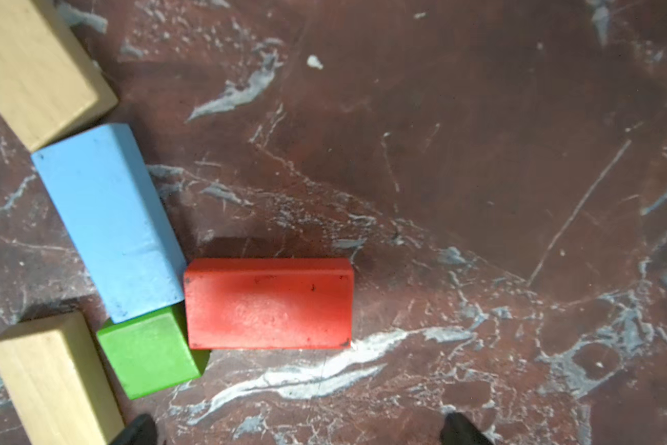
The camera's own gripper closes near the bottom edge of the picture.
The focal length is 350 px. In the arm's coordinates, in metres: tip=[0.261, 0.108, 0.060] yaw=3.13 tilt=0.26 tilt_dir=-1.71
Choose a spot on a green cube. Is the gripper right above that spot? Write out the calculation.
Green cube: pixel (154, 361)
Where the gripper would land: (297, 356)
Error right in the picture ~ -0.054 m
Error up in the picture ~ -0.002 m
Picture right, in the arm's axes = (cos(yaw), sin(yaw)) = (cos(3.13), sin(3.13)) = (-1.000, 0.012)
Picture up, in the arm's axes = (-sin(yaw), cos(yaw)) = (-0.012, -1.000)
Move = error right * picture right + error up * picture up = -0.054 * (-1.000, 0.012) + (-0.002) * (-0.012, -1.000) = (0.054, 0.001) m
New position = tip + move = (0.261, 0.108) + (0.054, 0.001) = (0.315, 0.109) m
Distance to move = sqrt(0.054**2 + 0.001**2) = 0.054 m
Lined up (within 0.02 m)? 0.054 >= 0.02, so no
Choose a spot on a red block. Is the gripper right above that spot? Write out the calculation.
Red block: pixel (260, 304)
Where the gripper would land: (297, 356)
Error right in the picture ~ -0.014 m
Error up in the picture ~ 0.020 m
Picture right, in the arm's axes = (cos(yaw), sin(yaw)) = (cos(3.13), sin(3.13)) = (-1.000, 0.012)
Picture up, in the arm's axes = (-sin(yaw), cos(yaw)) = (-0.012, -1.000)
Move = error right * picture right + error up * picture up = -0.014 * (-1.000, 0.012) + 0.020 * (-0.012, -1.000) = (0.014, -0.020) m
New position = tip + move = (0.261, 0.108) + (0.014, -0.020) = (0.275, 0.088) m
Distance to move = sqrt(0.014**2 + (-0.020)**2) = 0.024 m
Lined up (within 0.02 m)? 0.024 >= 0.02, so no
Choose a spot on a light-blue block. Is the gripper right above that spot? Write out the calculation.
Light-blue block: pixel (92, 169)
Where the gripper would land: (297, 356)
Error right in the picture ~ -0.068 m
Error up in the picture ~ 0.064 m
Picture right, in the arm's axes = (cos(yaw), sin(yaw)) = (cos(3.13), sin(3.13)) = (-1.000, 0.012)
Picture up, in the arm's axes = (-sin(yaw), cos(yaw)) = (-0.012, -1.000)
Move = error right * picture right + error up * picture up = -0.068 * (-1.000, 0.012) + 0.064 * (-0.012, -1.000) = (0.067, -0.065) m
New position = tip + move = (0.261, 0.108) + (0.067, -0.065) = (0.328, 0.043) m
Distance to move = sqrt(0.067**2 + (-0.065)**2) = 0.093 m
Lined up (within 0.02 m)? 0.093 >= 0.02, so no
